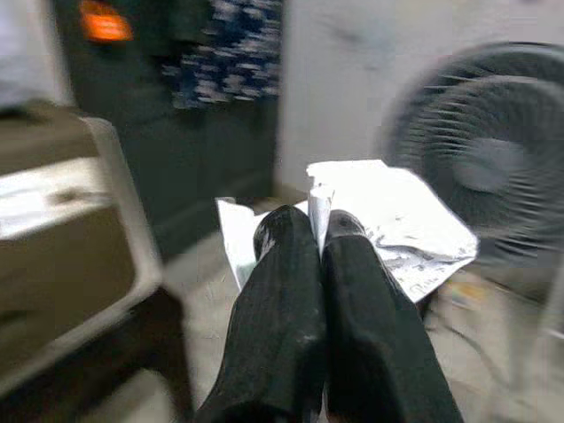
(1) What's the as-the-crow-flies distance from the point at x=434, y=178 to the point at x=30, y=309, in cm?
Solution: 47.2
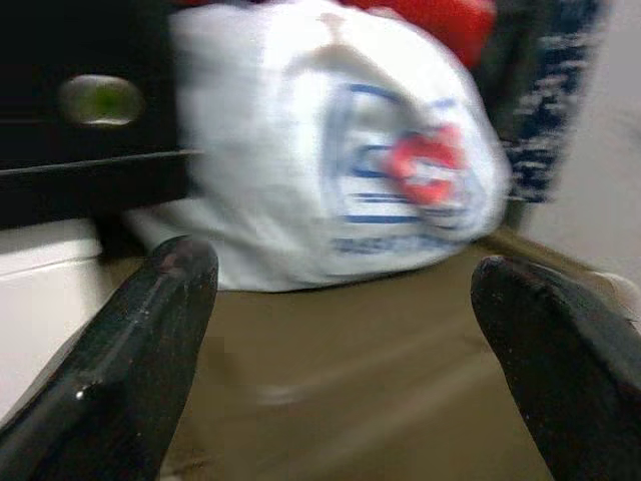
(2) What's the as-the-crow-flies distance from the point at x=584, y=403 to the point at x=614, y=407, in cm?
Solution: 0.6
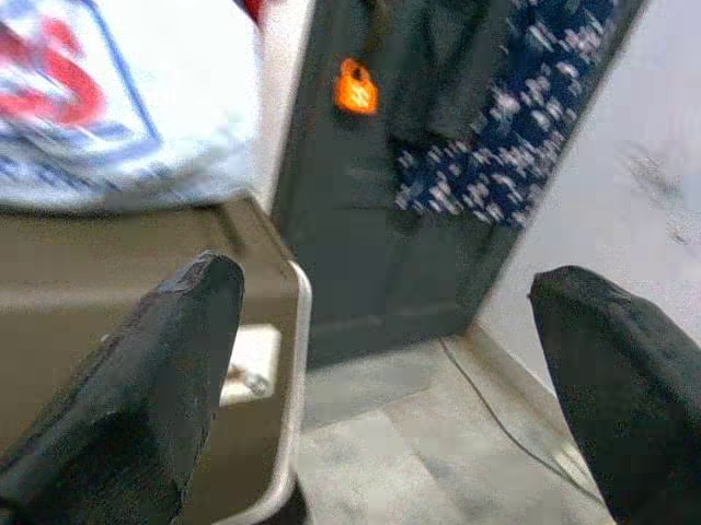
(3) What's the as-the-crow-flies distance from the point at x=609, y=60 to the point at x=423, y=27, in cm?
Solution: 61.3
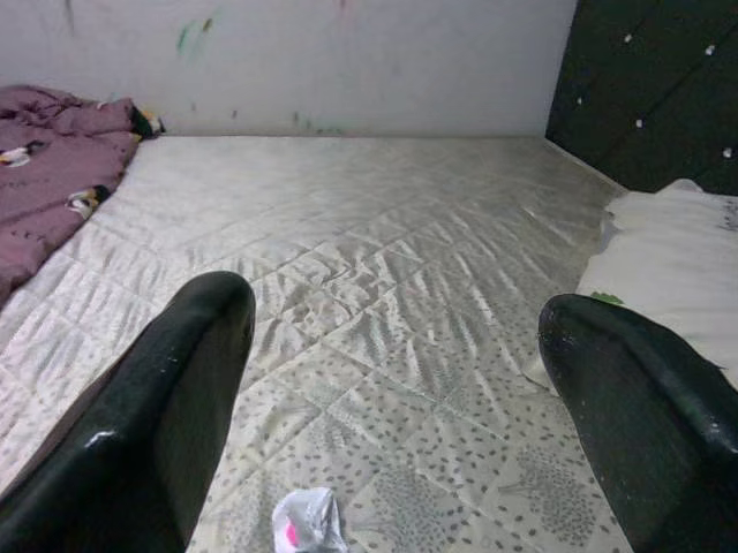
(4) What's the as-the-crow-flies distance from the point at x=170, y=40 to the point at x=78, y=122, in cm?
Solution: 33.0
